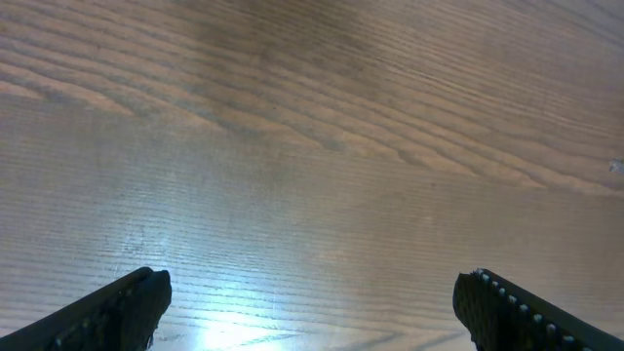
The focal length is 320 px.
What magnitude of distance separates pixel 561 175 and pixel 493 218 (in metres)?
0.11

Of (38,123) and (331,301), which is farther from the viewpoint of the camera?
(331,301)

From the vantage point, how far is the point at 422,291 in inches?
13.48

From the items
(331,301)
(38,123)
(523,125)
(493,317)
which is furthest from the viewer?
(523,125)

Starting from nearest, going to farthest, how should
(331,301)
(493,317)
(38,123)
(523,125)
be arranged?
(493,317) → (38,123) → (331,301) → (523,125)

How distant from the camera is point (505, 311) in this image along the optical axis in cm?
7.8

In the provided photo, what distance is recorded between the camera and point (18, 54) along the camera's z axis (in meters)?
0.23

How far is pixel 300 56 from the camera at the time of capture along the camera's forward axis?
0.935 feet

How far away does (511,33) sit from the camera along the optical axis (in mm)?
348

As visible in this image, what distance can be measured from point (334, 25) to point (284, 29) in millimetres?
48

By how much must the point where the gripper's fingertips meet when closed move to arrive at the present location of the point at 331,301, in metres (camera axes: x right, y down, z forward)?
(0.018, 0.091, 0.219)

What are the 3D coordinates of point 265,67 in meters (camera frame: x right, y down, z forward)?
(-0.043, -0.095, 0.277)

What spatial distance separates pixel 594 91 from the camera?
0.39 meters

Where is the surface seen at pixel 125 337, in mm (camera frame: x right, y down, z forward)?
(-48, 41, 80)

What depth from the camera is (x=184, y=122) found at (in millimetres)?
263

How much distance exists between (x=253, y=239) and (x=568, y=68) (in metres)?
0.41

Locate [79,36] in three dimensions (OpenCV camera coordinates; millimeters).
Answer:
(-178, -106, 238)

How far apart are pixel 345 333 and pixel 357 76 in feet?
0.84

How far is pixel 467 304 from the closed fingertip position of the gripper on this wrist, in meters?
0.05

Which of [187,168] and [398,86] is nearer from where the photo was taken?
[187,168]

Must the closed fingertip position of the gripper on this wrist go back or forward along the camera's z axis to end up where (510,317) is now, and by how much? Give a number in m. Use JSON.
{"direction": "back", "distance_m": 0.019}

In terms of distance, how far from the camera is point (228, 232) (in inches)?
11.05

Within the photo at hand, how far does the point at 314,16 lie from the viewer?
11.24 inches

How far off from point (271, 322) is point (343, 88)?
9.10 inches

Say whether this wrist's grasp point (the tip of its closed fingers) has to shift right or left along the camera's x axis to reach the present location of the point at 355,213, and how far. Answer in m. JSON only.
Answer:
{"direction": "right", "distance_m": 0.041}

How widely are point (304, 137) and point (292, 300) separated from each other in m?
0.15

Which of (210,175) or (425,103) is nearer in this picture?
(210,175)
